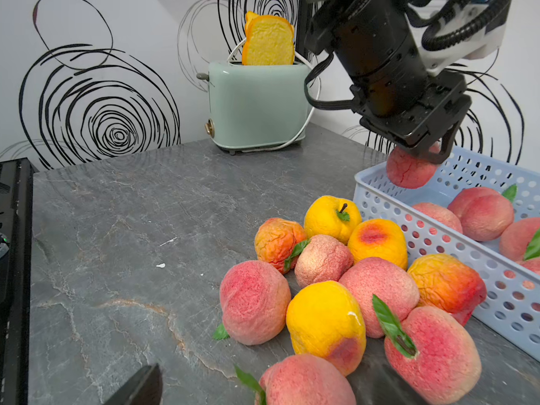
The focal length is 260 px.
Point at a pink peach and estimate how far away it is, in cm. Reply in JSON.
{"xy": [410, 170], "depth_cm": 32.5}
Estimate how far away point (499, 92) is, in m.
0.48
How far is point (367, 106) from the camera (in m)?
0.29
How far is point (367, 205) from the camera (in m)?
0.36
